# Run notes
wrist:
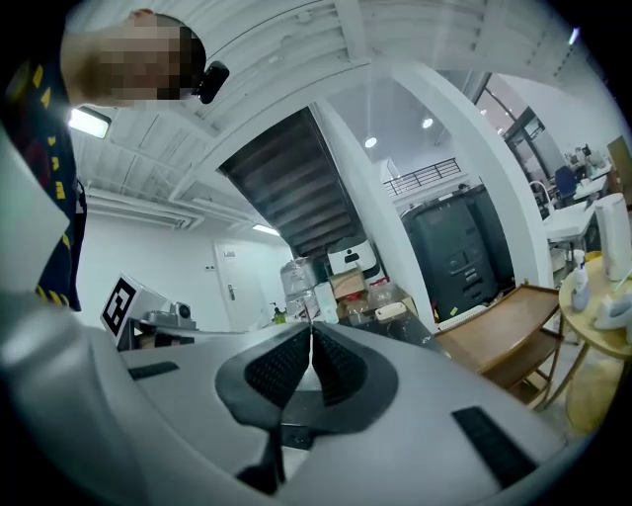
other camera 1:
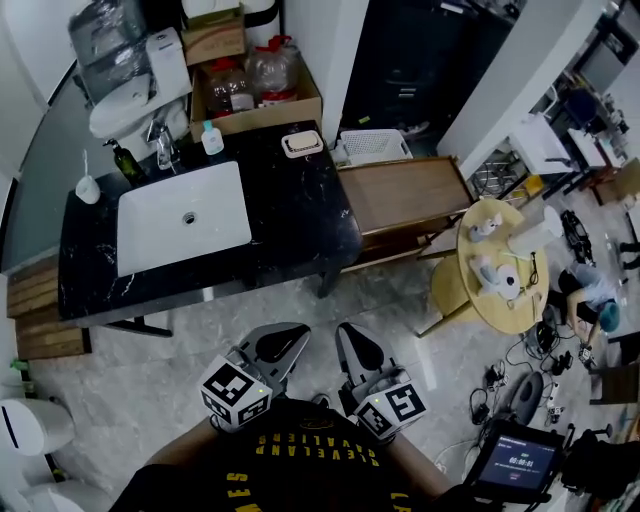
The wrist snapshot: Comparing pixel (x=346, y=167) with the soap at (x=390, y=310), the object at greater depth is pixel (x=346, y=167).
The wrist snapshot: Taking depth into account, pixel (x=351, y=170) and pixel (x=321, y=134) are 0.93 metres apart.
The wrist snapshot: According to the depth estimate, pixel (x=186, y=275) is 1.90 metres from the camera.
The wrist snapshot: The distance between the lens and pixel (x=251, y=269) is 3.35 metres.
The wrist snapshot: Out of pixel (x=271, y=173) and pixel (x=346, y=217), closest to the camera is pixel (x=271, y=173).
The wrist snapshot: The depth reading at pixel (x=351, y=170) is 1.31 metres.
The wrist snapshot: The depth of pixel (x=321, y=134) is 1.73 metres.
